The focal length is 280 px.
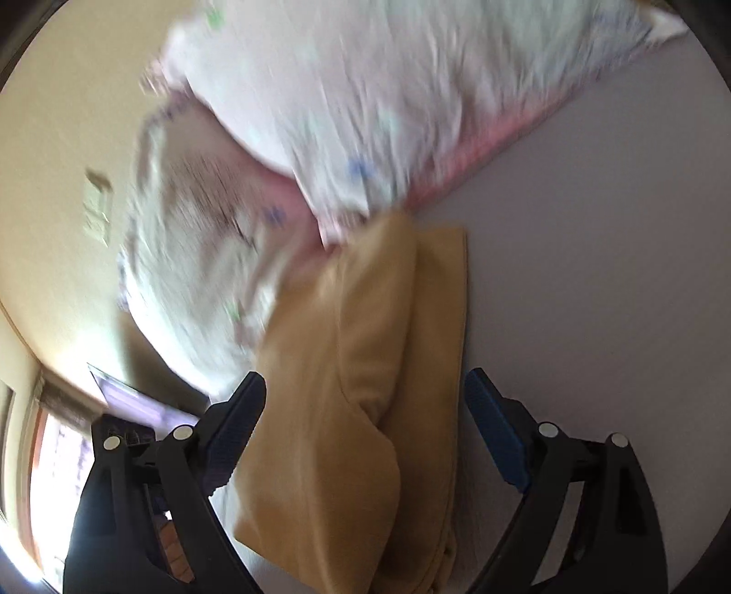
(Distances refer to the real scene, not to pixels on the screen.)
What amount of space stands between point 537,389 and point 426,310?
85 millimetres

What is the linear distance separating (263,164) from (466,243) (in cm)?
23.1

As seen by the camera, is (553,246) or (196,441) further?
(553,246)

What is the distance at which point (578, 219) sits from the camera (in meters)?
0.121

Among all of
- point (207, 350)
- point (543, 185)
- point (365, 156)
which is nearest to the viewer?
point (543, 185)

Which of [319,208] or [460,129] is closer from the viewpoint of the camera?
[460,129]

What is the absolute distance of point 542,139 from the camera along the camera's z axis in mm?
162

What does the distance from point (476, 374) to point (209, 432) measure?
0.318 feet

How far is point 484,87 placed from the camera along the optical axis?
15.4 centimetres

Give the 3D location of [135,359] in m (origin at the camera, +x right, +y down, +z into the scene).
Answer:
(-0.858, 0.228, 0.775)

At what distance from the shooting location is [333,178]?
9.06 inches

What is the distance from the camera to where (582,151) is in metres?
0.128

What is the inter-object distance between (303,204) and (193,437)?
0.918 ft

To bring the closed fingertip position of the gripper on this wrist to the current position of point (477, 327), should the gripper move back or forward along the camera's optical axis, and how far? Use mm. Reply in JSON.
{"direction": "forward", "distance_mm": 23}

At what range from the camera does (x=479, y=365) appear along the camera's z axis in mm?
140

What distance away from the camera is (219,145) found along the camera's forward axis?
252 mm

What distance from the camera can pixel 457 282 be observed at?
17.6cm

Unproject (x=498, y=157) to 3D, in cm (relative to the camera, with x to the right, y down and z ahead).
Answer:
(11.1, -11.9, 19.7)

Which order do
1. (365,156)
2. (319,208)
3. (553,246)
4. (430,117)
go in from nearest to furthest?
(553,246), (430,117), (365,156), (319,208)

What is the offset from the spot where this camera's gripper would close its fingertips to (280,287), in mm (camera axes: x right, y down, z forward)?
(-97, -49, 180)

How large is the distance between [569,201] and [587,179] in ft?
0.071

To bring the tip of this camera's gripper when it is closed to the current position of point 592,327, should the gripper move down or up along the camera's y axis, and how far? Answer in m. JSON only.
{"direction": "up", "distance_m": 0.023}

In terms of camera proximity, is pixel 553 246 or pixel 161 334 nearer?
pixel 553 246

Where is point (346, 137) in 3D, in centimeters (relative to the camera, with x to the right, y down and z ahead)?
(-1.5, -12.6, 19.5)

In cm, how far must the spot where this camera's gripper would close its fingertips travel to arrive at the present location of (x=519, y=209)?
14.3

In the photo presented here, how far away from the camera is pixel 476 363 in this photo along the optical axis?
14.2 cm

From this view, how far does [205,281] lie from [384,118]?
283mm
